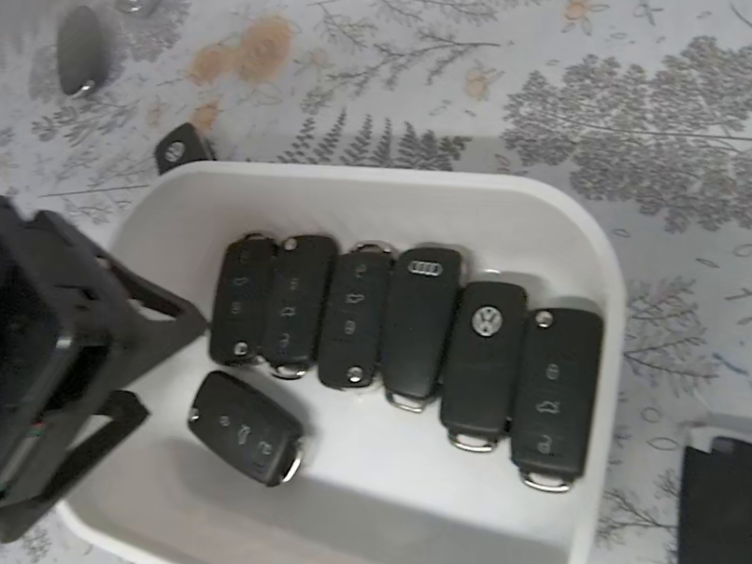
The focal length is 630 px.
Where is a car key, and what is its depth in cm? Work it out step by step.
Pixel: (245, 430)
Edges: (224, 462), (269, 396)
Size in the image = √((269 - 224)² + (462 - 396)²) = 80 px
Physical size ≈ 3.7 cm
Depth = focal length × physical size / size in the image = 630 × 3.7 / 80 = 29.1 cm
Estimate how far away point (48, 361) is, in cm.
18.3
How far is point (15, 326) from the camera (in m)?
0.187
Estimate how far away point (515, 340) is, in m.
0.266
